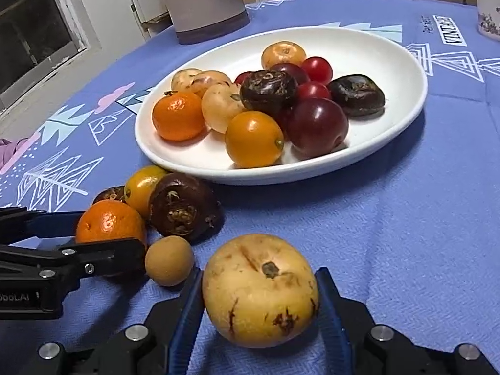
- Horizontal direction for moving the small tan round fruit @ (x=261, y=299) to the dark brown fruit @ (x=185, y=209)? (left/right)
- Left.
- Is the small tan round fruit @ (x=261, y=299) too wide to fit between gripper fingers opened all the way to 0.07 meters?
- No.
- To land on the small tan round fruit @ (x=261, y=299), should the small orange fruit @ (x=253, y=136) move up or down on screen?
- Down.
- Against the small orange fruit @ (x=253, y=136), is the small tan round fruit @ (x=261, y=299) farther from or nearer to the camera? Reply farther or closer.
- Closer.
